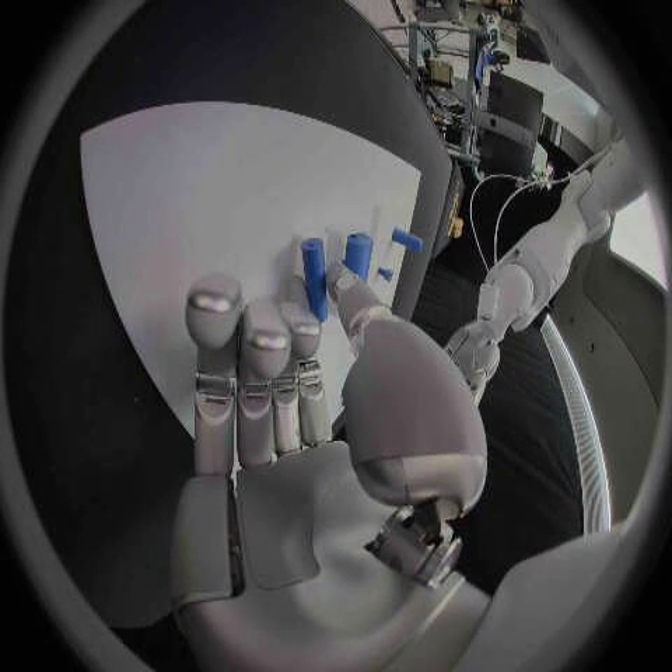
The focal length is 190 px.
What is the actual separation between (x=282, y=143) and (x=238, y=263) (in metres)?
0.064

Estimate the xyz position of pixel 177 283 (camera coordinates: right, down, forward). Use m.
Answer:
(-0.079, -0.021, 0.076)

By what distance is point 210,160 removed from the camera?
0.064 meters

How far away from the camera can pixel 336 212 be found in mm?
145

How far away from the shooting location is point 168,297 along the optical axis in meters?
0.075

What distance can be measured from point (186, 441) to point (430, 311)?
1746mm

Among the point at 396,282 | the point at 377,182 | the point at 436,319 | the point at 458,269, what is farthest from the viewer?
the point at 458,269

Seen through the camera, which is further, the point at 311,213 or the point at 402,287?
the point at 402,287

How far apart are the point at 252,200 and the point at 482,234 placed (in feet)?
9.484

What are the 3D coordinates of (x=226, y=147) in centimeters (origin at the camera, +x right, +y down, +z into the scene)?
(-5.2, -7.4, 6.6)

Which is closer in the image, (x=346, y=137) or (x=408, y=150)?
(x=346, y=137)

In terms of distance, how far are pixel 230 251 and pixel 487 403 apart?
54.33 inches

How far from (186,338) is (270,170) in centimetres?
9.3

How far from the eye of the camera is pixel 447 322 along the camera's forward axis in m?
1.447

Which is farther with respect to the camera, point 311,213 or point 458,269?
point 458,269

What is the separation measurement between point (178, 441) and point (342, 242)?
0.194 meters

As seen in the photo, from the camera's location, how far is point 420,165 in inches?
9.74

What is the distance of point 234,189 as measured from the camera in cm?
8.0

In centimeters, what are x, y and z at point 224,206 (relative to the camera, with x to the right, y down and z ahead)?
(-5.5, -5.4, 8.0)

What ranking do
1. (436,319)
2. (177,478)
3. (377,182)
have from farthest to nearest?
1. (436,319)
2. (377,182)
3. (177,478)

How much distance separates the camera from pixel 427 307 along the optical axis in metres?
1.573

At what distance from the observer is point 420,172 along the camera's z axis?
0.851 ft

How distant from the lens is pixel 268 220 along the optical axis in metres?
0.104
